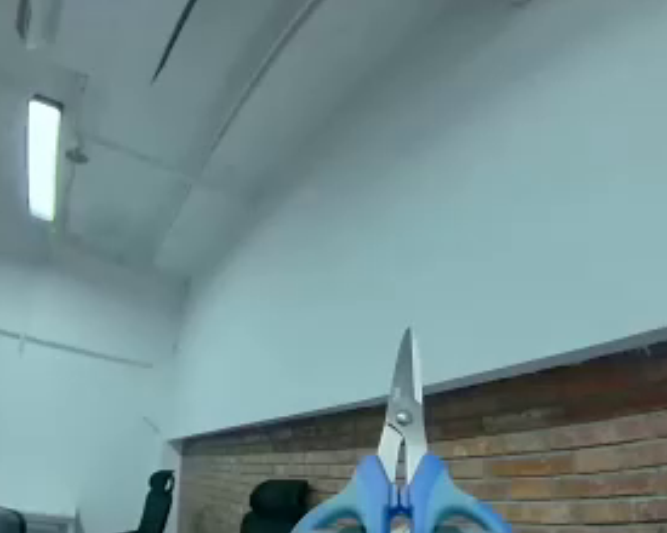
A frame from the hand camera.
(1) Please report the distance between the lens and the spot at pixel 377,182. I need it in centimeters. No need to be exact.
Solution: 150
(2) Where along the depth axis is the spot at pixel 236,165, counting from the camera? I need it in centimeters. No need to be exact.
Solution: 262
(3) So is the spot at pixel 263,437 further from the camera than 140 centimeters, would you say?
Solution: yes
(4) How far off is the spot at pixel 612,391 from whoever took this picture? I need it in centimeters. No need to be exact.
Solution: 62
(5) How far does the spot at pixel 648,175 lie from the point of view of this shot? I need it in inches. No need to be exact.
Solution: 24
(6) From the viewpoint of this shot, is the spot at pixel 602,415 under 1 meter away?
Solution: yes
